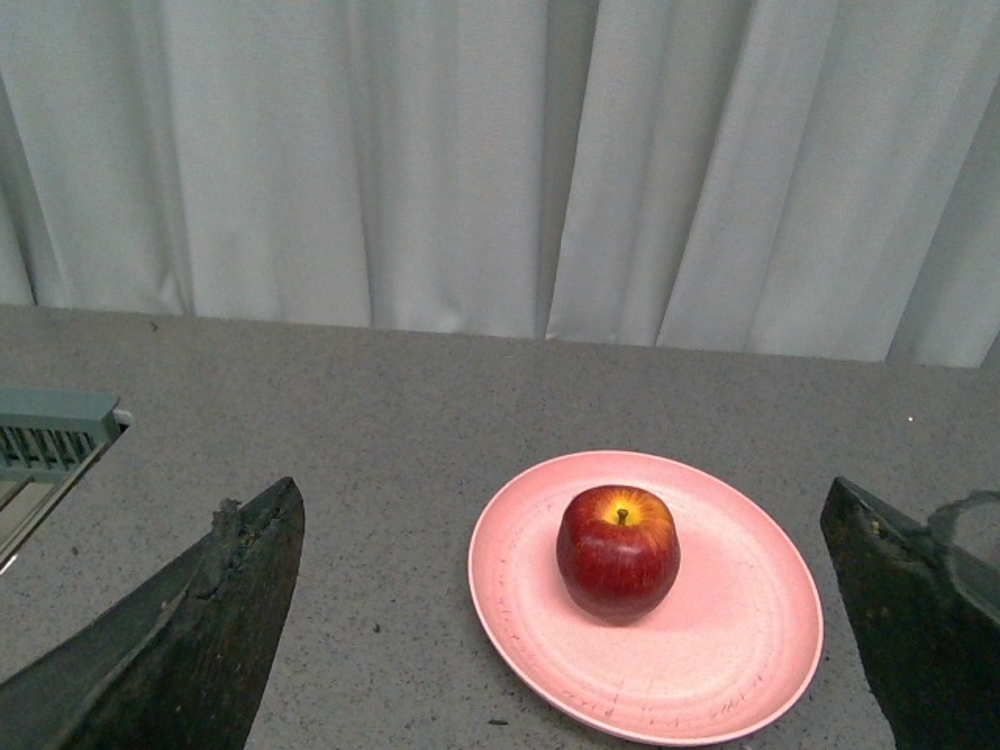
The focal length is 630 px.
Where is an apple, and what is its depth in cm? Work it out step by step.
Pixel: (619, 550)
Edges: (617, 485), (617, 619)
Size in pixels = 619 - 485 = 134 px
Real size ≈ 8.1 cm
Depth = focal length × real size / size in pixels = 630 × 8.1 / 134 = 38.1 cm
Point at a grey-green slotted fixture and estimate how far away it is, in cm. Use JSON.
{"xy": [49, 432], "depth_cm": 56.2}
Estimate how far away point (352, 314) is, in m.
0.715
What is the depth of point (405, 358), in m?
0.672
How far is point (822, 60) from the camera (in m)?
0.547
